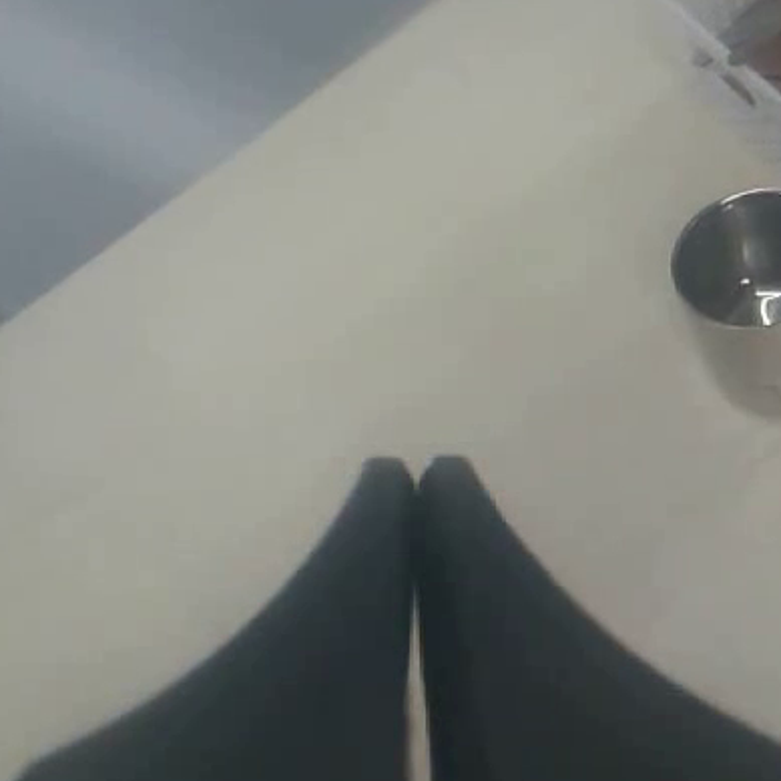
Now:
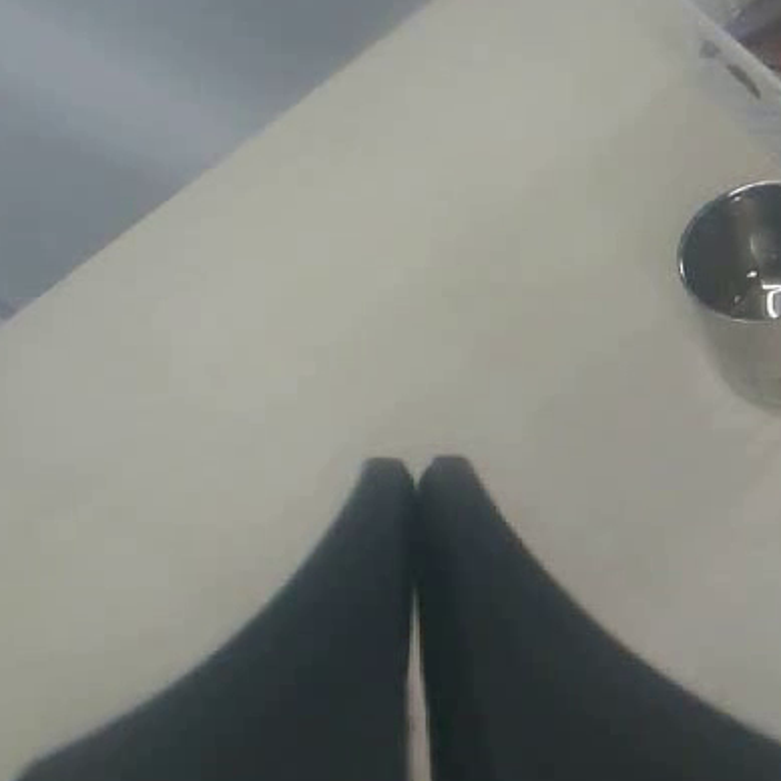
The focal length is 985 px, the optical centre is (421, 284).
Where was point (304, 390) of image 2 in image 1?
[299, 396]
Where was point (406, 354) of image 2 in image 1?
[401, 360]
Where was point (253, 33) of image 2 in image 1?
[251, 40]
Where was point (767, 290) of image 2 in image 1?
[761, 297]
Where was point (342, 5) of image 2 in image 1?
[339, 12]
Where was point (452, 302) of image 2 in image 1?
[448, 308]
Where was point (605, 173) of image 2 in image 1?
[600, 181]
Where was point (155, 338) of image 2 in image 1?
[150, 344]
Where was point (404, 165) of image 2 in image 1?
[400, 172]
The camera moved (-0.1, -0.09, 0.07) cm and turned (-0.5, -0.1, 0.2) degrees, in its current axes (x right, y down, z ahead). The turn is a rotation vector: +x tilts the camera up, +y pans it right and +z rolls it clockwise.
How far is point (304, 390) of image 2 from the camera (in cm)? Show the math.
Same point in image 1: (299, 396)
Lens distortion: small
With the camera's turn undone = (299, 396) rotated by (0.5, 0.1, -0.2) degrees = (301, 388)
Disparity in x = 301 − 304 = -3 px, too small to triangulate
Estimated depth ≈ 43.9 cm
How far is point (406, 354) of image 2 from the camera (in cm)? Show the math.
Same point in image 1: (401, 360)
Lens distortion: small
With the camera's turn undone = (401, 360) rotated by (0.5, 0.1, -0.2) degrees = (403, 351)
Disparity in x = 403 − 406 = -3 px, too small to triangulate
Estimated depth ≈ 44.3 cm
